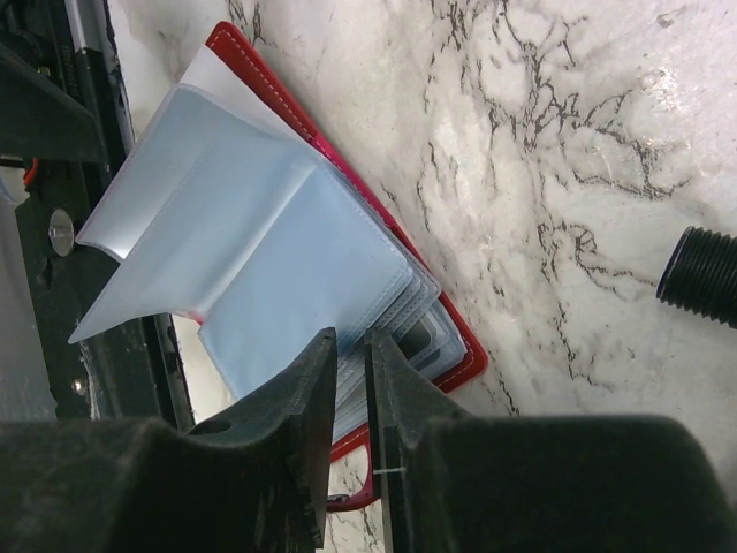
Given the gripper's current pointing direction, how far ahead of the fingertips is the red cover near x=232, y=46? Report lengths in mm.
95 millimeters
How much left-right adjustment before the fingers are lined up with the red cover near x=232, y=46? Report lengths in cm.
left: 4.7 centimeters
